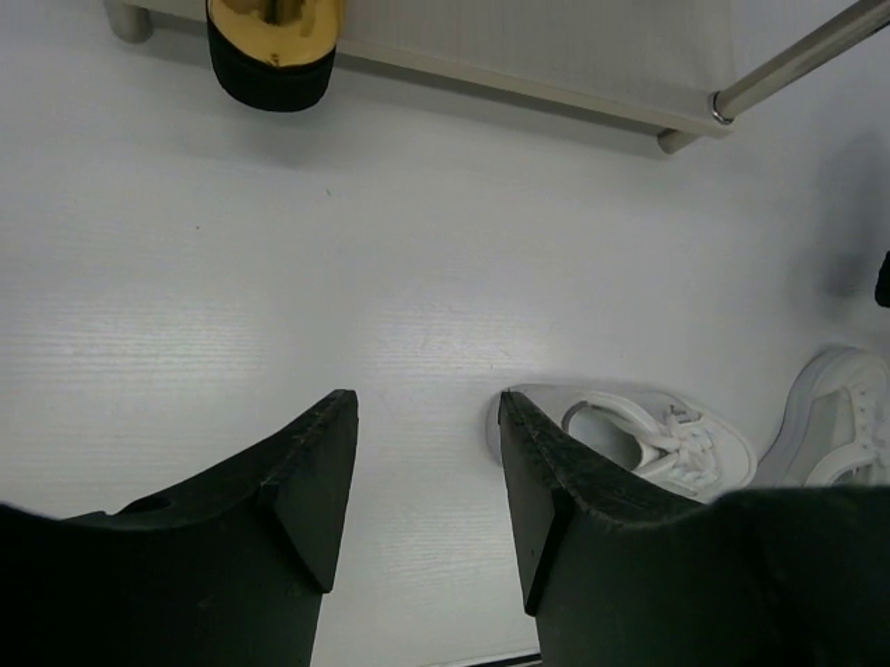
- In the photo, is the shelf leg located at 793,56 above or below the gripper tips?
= above
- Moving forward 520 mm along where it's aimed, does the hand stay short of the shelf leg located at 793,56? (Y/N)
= N
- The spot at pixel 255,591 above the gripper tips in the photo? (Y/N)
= N
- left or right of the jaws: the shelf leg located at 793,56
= right
